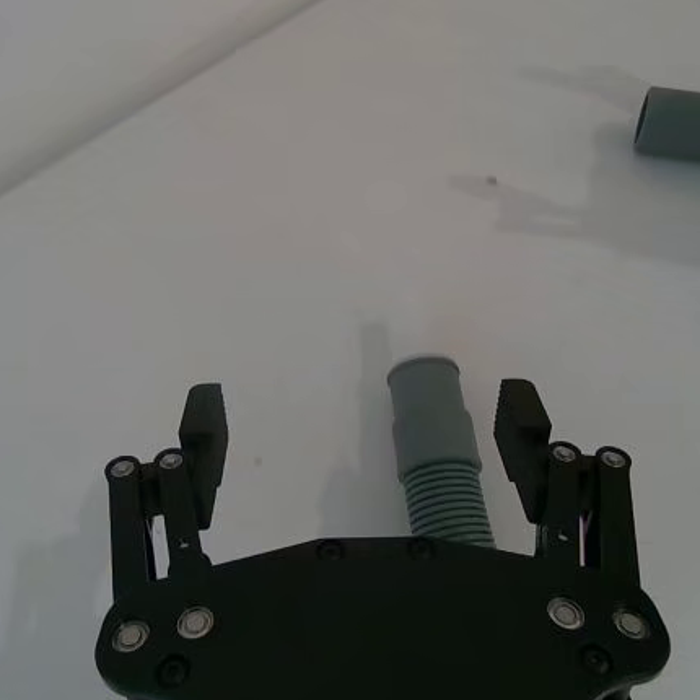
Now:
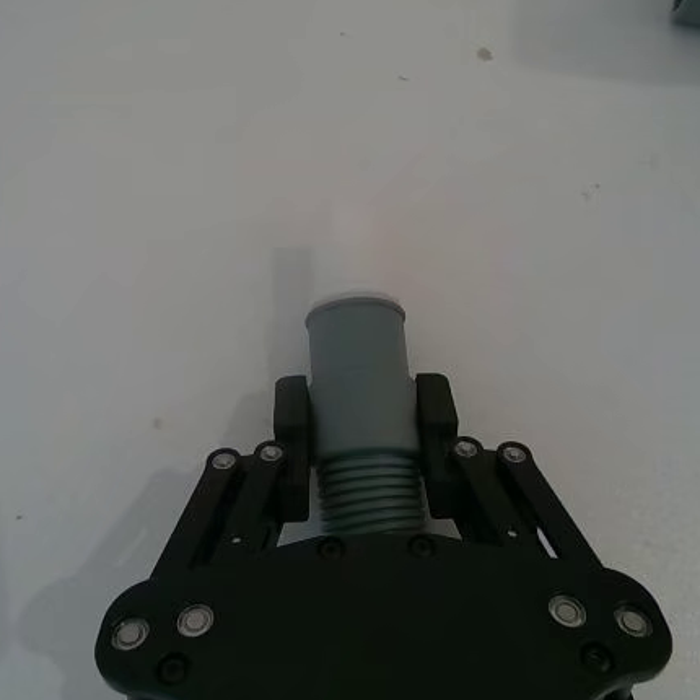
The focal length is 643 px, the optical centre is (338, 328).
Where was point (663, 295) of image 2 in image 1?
[628, 365]
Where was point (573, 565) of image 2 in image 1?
on the gripper
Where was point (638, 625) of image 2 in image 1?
on the gripper
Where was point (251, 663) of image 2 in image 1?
on the gripper
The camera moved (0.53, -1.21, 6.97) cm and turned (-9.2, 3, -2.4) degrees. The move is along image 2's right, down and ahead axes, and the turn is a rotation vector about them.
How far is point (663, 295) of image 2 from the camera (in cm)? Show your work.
Match in image 1: (628, 365)
Lens distortion: small
Corrected for the turn = (628, 365) rotated by (9.2, -3, 2.4) degrees = (589, 273)
Parallax in x = 589 − 663 = -74 px
Pixels from centre = 589 − 338 = 251 px
Depth = (focal length × move right − pixels from centre × move ahead) / parallax = (643 × 0.53 − 251 × 6.97) / (-74) = (340.79 − 1749.47) / (-74) = -1408.68 / (-74) = 19.0 cm
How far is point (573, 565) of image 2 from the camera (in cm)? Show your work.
Match in image 1: it moves with the camera, so can't triangulate
Estimated depth ≈ 10.1 cm
